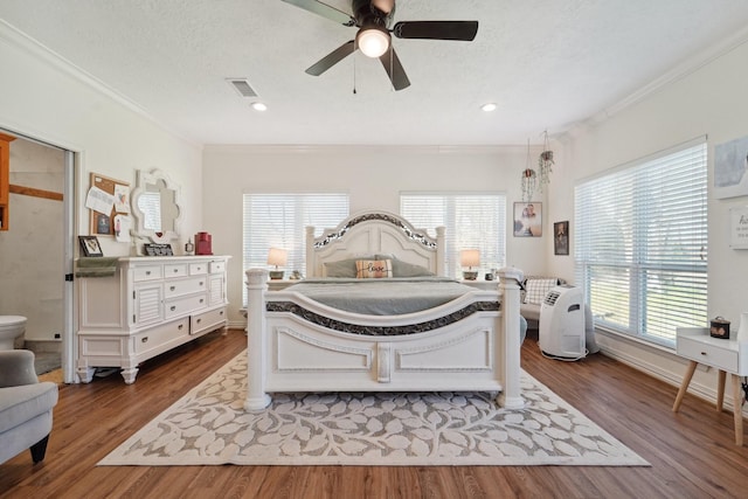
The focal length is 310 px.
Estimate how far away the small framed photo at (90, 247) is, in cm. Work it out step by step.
Edges: (78, 236), (103, 256)
Physical span ≈ 29.3 cm
Span in the image = √((103 − 78)² + (256 − 236)²) = 32 px
Depth = focal length × physical span / span in the image = 310 × 29.3 / 32 = 283.8 cm
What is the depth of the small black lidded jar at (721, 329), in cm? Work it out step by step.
Edges: (719, 316), (719, 338)
Physical span ≈ 15.4 cm
Span in the image = 338 − 316 = 22 px
Depth = focal length × physical span / span in the image = 310 × 15.4 / 22 = 217.0 cm
